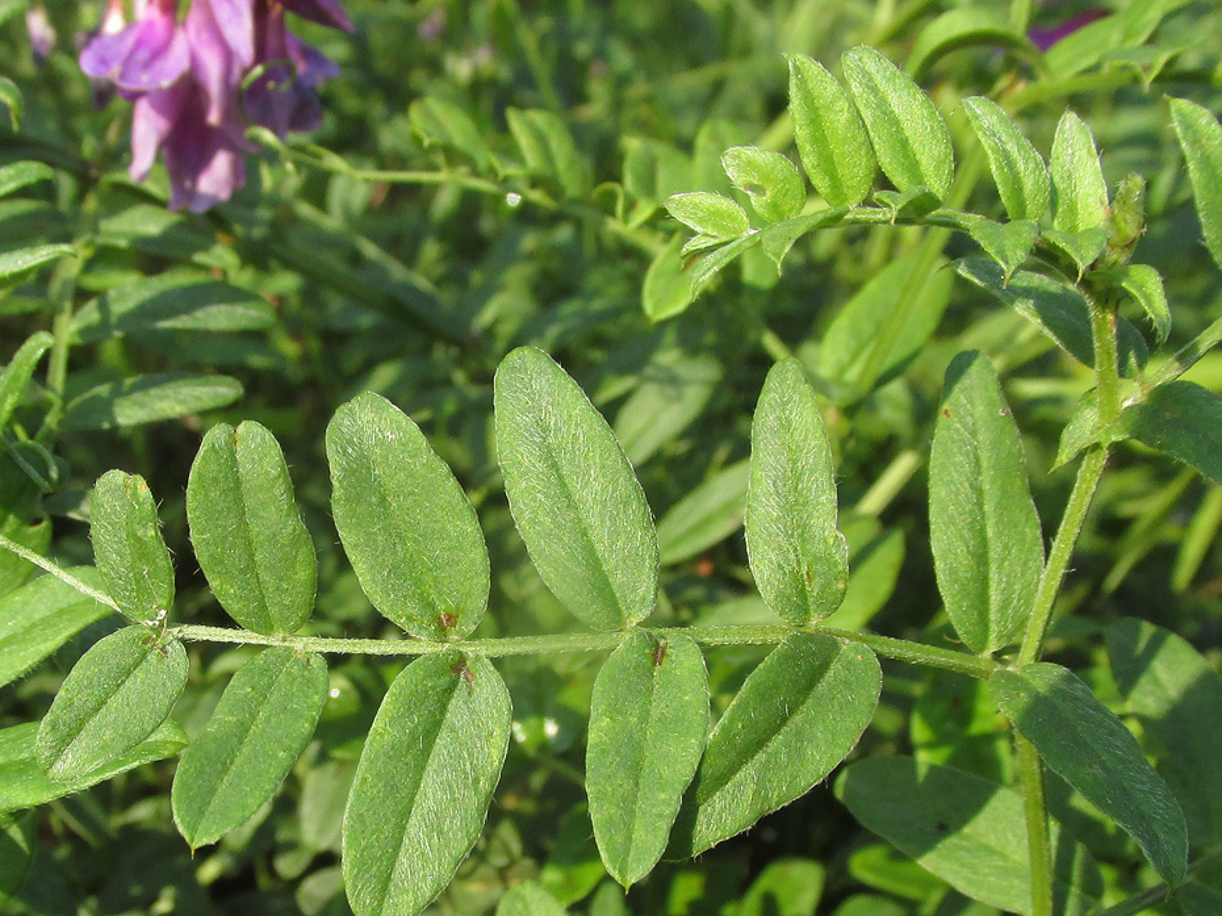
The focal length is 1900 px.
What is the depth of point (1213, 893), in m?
0.163
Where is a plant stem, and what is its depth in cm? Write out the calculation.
Location: (591, 643)
Edges: (46, 568), (994, 664)
Size in pixels = √((994 − 46)² + (664 − 568)²) = 953 px
Actual size ≈ 7.5 cm
Depth = focal length × actual size ÷ size in pixels = 1900 × 7.5 ÷ 953 = 15.0 cm
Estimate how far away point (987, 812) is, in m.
0.168
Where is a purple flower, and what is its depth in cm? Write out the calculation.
Location: (188, 146)
Edges: (149, 91), (225, 200)
Size in pixels = √((225 − 149)² + (200 − 91)²) = 133 px
Actual size ≈ 1.4 cm
Depth = focal length × actual size ÷ size in pixels = 1900 × 1.4 ÷ 133 = 20.0 cm
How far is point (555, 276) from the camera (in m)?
0.271
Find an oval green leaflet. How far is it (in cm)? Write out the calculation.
Location: (980, 511)
Edges: (967, 354), (995, 651)
Size in pixels = √((995 − 967)² + (651 − 354)²) = 298 px
Actual size ≈ 2.5 cm
Depth = focal length × actual size ÷ size in pixels = 1900 × 2.5 ÷ 298 = 15.9 cm
